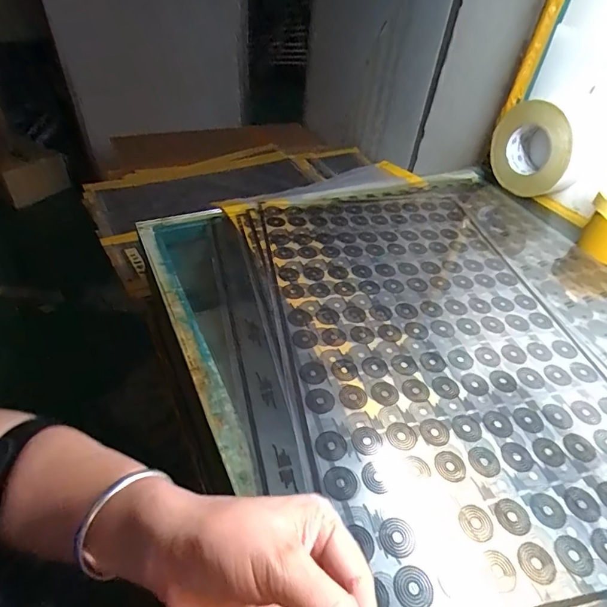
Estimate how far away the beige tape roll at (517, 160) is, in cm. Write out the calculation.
Edges: (532, 99), (532, 197)
Actual span: about 15.7 cm
Span in the image = 197 - 99 = 98 px
Focal length: about 410 px
Depth = focal length * actual span / span in the image = 410 * 15.7 / 98 = 65.7 cm
